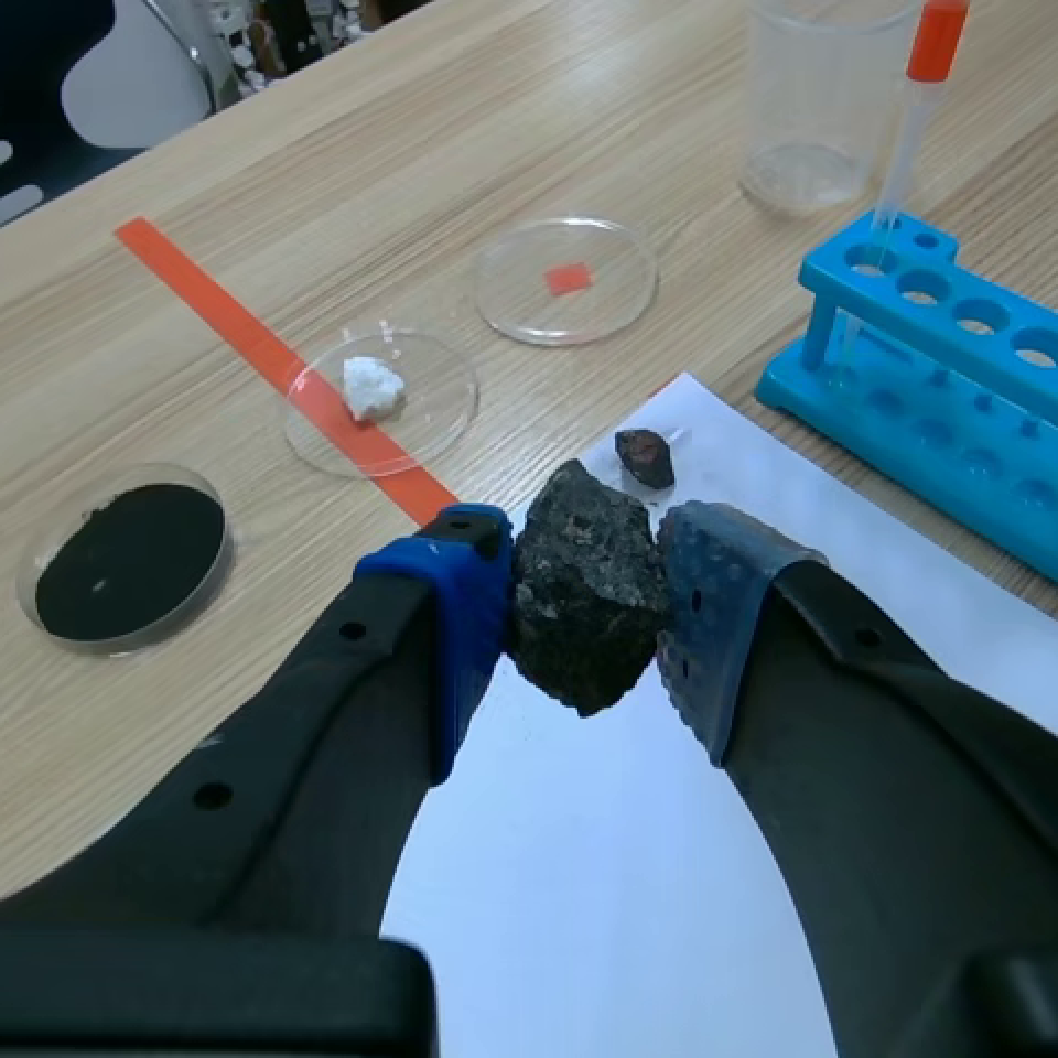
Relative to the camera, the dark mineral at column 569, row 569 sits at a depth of 0.12 meters.
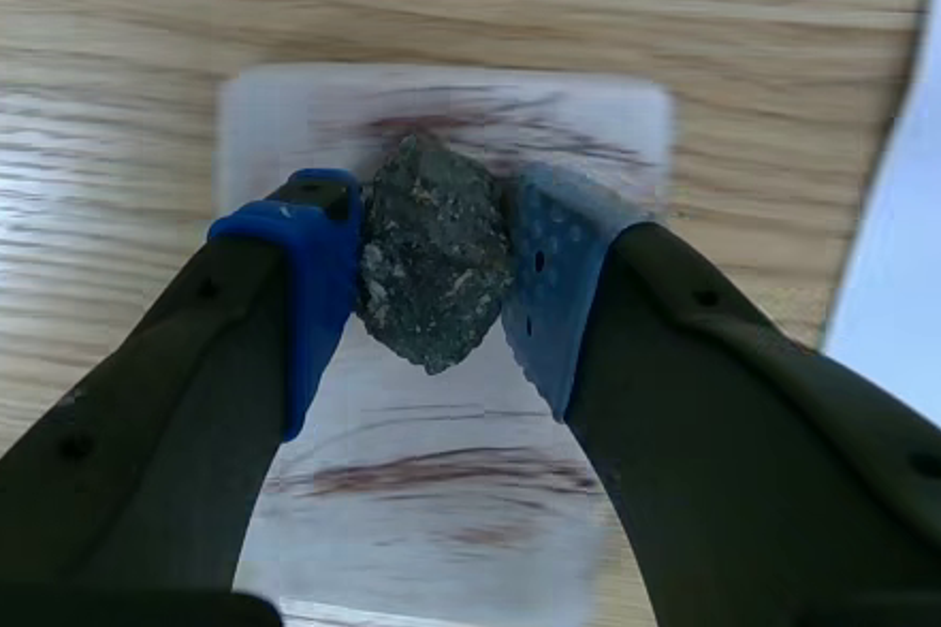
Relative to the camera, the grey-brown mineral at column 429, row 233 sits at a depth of 0.13 meters.
